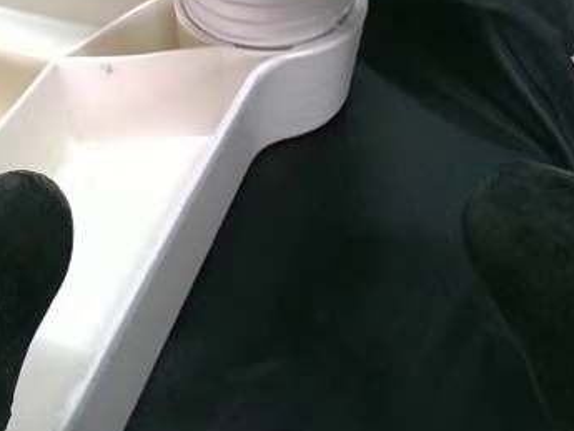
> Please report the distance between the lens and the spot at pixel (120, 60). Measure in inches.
Approximately 6 in.
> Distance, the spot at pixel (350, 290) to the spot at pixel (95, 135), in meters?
~0.08 m
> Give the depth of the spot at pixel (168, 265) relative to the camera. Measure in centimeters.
It's roughly 13 cm from the lens.
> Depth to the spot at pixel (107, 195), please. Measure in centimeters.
The camera is 17 cm from the spot at pixel (107, 195).
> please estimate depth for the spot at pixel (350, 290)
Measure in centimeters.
17 cm, roughly.
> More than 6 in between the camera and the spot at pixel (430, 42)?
Yes.
